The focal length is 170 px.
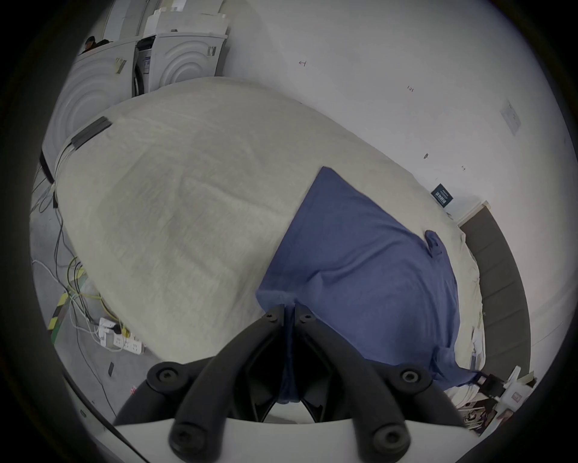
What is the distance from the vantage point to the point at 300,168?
401 mm

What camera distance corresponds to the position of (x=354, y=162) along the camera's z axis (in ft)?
1.821

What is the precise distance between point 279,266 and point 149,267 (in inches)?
7.45

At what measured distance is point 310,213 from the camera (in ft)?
1.076

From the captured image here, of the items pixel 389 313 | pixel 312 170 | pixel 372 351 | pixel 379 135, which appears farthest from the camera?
pixel 379 135

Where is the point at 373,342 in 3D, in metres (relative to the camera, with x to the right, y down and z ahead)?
(0.149, 0.195, 0.237)

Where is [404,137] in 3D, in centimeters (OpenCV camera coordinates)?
(71.5, -58.7, 79.6)

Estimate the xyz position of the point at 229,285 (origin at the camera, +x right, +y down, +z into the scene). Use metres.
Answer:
(-0.080, 0.071, 0.210)

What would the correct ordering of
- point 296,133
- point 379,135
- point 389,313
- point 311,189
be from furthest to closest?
1. point 379,135
2. point 296,133
3. point 311,189
4. point 389,313

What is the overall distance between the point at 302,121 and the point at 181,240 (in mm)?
647

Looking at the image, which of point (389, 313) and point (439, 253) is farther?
point (439, 253)

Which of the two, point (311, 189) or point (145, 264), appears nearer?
point (145, 264)

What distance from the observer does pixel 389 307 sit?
11.08 inches

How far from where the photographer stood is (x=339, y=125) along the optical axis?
2.739 ft

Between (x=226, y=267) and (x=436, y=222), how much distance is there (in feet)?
2.969

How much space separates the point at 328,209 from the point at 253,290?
8.88 inches

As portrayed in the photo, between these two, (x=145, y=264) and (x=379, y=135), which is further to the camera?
(x=379, y=135)

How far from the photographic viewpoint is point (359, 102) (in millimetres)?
782

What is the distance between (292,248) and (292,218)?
0.062 meters

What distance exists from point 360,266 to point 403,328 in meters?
0.176

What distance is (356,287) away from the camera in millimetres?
279

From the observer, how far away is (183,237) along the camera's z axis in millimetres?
217

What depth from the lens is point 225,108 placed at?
47.3 centimetres
